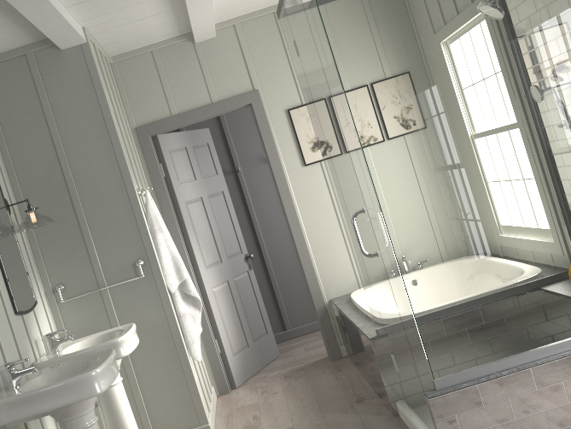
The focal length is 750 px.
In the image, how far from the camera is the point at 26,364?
3.97 m

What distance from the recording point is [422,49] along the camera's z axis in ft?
10.1

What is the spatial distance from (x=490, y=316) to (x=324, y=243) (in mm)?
2901

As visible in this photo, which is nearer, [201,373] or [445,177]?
[445,177]

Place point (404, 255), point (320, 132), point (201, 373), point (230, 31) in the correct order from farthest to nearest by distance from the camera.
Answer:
1. point (230, 31)
2. point (201, 373)
3. point (320, 132)
4. point (404, 255)

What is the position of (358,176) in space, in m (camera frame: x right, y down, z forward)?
(0.32, -0.16, 3.31)

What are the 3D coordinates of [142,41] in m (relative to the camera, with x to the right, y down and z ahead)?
(-1.08, -1.31, 5.63)

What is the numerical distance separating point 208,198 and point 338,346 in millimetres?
1613

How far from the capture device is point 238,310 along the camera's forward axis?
627cm

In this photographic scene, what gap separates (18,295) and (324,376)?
239cm

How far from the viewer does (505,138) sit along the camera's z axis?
309cm

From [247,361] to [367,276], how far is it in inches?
97.8

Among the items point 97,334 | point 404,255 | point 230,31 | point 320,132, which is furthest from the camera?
point 230,31

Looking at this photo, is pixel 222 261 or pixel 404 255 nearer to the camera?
pixel 404 255

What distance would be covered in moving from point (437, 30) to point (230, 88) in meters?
3.01

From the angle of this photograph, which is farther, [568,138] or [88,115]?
[88,115]

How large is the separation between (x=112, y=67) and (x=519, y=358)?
3931 mm

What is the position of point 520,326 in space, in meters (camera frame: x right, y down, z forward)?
(0.93, 0.45, 3.11)

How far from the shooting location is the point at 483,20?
308 centimetres

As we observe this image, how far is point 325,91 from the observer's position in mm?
3472

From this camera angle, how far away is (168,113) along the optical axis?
19.2ft

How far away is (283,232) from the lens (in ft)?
23.8

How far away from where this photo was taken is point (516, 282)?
3109mm
